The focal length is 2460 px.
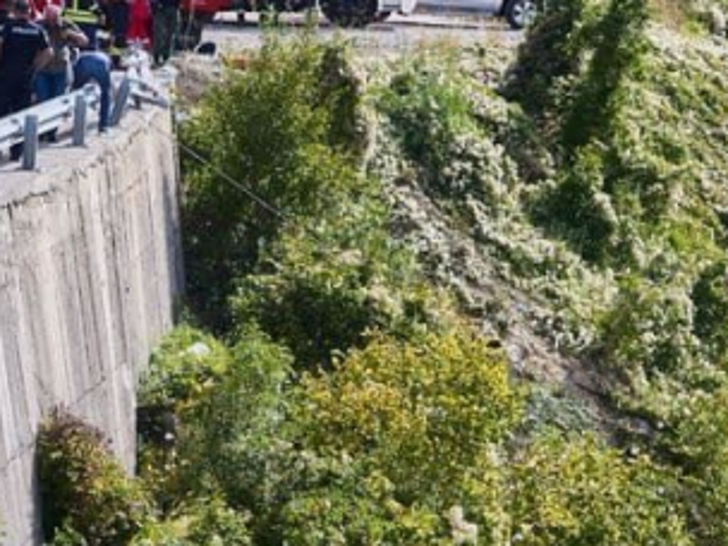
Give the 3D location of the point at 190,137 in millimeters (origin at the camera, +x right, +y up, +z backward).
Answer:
(-1912, 1491, -27075)

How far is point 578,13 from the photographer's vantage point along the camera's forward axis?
38751mm

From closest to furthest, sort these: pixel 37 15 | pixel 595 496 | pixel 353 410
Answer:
pixel 595 496, pixel 353 410, pixel 37 15

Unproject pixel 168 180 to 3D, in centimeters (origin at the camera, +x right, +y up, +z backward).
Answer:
(-205, 97, -2579)

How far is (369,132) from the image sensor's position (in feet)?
101

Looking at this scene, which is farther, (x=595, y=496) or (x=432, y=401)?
(x=432, y=401)

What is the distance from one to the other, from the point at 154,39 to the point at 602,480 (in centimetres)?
1297

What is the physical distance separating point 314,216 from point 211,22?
1455cm

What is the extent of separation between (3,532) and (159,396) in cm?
582

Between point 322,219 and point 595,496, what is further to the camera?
point 322,219

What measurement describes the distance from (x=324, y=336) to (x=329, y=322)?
0.16 m

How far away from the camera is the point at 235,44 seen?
122ft

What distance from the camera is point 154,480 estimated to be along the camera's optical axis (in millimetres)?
20883

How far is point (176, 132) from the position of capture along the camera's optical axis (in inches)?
1068

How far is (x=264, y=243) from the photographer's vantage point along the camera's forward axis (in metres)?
26.7

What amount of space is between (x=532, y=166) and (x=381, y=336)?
1343cm

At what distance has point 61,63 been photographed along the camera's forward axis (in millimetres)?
24501

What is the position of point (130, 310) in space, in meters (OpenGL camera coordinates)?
(-2.13, -0.34, -22.43)

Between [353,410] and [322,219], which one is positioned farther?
[322,219]

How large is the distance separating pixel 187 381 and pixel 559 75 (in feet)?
59.3

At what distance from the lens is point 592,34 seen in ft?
126

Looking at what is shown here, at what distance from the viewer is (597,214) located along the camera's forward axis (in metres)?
36.8

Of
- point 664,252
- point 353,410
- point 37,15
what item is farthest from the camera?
point 664,252
